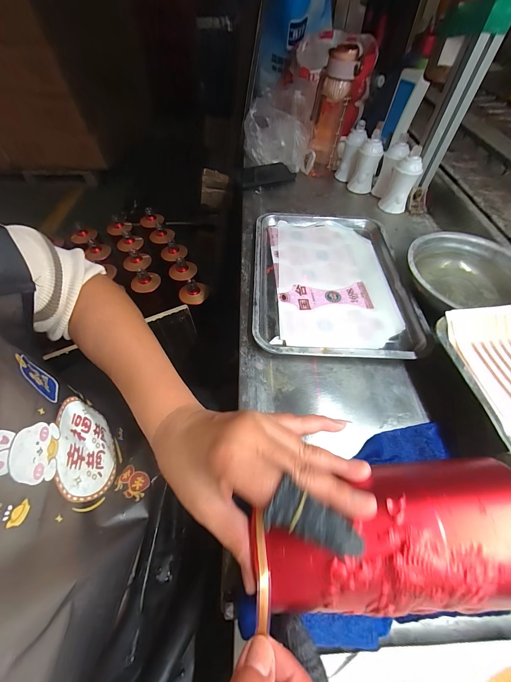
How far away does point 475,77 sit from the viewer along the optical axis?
1.480 feet

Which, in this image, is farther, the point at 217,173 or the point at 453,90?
the point at 217,173

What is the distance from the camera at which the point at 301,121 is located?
0.67 m

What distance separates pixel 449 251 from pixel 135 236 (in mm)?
840

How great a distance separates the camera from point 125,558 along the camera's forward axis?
191 millimetres

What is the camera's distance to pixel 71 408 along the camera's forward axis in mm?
228

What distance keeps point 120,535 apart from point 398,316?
0.43 m

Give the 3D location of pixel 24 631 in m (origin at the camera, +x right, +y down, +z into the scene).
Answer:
(-0.112, 0.141, 0.128)

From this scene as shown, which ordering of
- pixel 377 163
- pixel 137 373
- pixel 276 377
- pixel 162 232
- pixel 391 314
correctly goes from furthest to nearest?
pixel 162 232 > pixel 377 163 > pixel 391 314 > pixel 276 377 > pixel 137 373

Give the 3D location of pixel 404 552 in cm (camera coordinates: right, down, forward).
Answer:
(8.6, 12.2, 15.2)

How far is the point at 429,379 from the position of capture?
1.235ft

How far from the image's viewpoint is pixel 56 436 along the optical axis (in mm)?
198

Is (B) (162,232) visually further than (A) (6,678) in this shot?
Yes

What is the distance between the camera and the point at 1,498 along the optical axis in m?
0.15

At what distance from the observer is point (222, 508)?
178mm

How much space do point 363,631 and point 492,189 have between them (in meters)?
0.88

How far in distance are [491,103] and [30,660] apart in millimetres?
1748

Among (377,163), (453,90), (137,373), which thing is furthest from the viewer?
(377,163)

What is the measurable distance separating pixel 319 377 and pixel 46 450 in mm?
289

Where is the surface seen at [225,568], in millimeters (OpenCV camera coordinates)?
(-25, 192, 224)

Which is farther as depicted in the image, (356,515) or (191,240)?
(191,240)

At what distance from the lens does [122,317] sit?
0.28 m

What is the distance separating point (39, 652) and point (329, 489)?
16.7 cm
